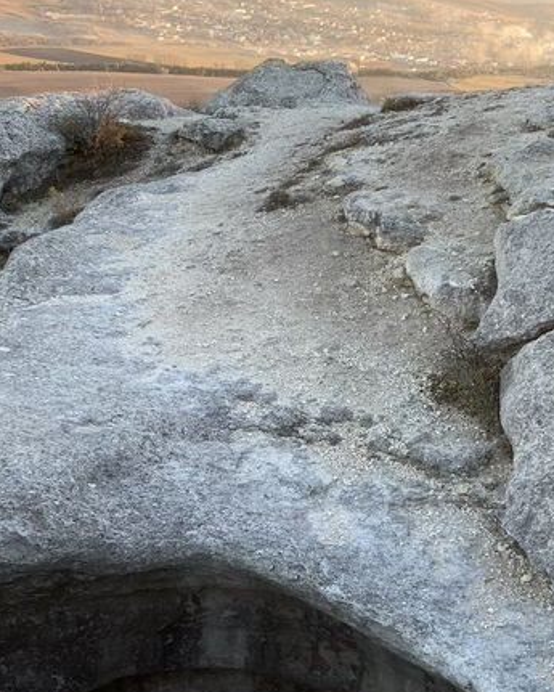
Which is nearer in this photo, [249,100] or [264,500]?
[264,500]

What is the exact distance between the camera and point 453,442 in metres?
10.7

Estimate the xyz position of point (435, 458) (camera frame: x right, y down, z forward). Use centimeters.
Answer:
(151, 107, 1047)

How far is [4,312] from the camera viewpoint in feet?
44.7

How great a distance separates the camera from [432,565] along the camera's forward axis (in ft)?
30.4

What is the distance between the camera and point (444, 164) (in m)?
16.8

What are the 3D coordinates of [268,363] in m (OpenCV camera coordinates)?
(-0.09, 0.20, 12.28)

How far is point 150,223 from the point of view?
1721cm

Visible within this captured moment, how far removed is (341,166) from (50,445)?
9105 millimetres

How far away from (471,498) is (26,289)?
7068mm

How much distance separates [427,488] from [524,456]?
95cm

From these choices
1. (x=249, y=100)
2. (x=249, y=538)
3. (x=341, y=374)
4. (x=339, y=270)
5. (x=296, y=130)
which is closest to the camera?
(x=249, y=538)

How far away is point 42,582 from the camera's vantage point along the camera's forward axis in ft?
32.7

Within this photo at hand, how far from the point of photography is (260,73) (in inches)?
1132

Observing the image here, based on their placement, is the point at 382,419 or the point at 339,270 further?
the point at 339,270

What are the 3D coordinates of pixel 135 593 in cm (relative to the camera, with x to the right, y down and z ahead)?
(-137, 240, 1053)

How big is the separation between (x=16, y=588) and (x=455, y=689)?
13.3 ft

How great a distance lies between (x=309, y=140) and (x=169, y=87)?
50193 millimetres

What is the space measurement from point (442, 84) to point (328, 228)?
166ft

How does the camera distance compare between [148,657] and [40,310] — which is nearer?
[148,657]

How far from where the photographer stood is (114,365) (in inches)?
480

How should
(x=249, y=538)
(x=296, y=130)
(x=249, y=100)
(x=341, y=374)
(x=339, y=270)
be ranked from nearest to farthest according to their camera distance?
1. (x=249, y=538)
2. (x=341, y=374)
3. (x=339, y=270)
4. (x=296, y=130)
5. (x=249, y=100)

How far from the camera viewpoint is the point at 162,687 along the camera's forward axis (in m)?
11.2
